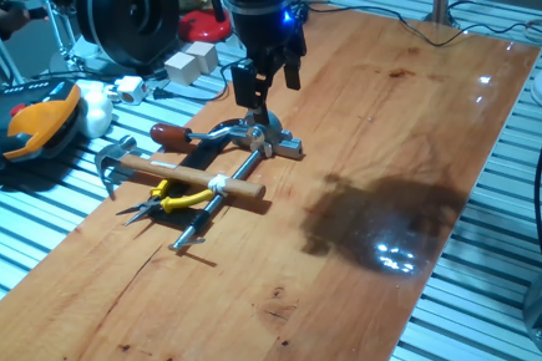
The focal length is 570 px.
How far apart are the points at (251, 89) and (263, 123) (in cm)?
7.6
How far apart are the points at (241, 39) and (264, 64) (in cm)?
4.2
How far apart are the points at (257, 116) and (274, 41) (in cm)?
11.0
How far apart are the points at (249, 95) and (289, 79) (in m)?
0.127
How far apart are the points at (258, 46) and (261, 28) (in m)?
0.027
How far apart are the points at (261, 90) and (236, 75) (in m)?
0.044
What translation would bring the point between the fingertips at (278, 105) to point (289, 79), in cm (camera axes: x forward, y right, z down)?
1.5, 1.5, -4.2
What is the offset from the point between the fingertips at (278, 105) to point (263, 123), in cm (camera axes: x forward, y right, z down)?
-3.2, -1.7, 3.3
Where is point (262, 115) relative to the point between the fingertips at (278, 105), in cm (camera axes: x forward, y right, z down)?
-4.4, -1.7, 2.3
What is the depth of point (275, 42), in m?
0.725
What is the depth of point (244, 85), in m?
0.735
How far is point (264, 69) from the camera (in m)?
0.755
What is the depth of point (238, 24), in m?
0.717
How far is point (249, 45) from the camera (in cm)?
72.8
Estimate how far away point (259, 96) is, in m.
0.766
